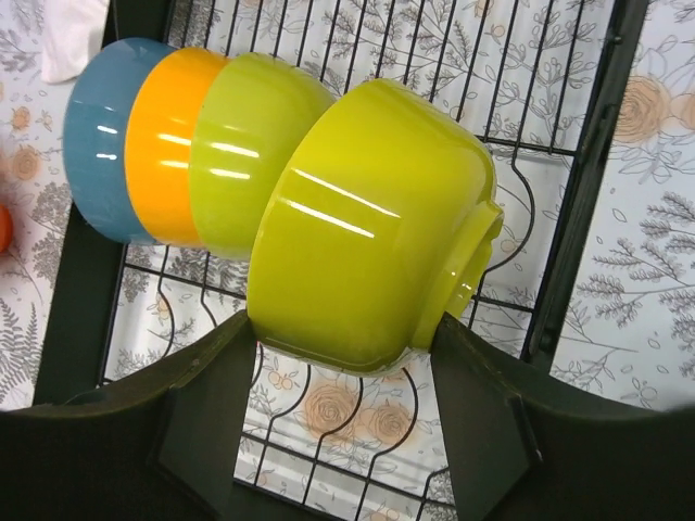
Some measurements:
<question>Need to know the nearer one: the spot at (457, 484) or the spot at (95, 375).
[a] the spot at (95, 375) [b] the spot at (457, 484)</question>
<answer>[b] the spot at (457, 484)</answer>
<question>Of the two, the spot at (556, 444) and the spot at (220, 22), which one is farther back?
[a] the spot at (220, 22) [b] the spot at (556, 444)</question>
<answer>[a] the spot at (220, 22)</answer>
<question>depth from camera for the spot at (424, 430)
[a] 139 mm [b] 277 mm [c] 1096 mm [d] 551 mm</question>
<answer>[b] 277 mm</answer>
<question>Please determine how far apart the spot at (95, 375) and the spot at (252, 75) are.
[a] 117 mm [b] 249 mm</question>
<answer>[b] 249 mm</answer>
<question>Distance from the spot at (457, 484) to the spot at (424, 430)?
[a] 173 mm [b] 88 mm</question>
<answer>[a] 173 mm</answer>
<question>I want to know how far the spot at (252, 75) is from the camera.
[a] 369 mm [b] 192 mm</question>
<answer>[b] 192 mm</answer>
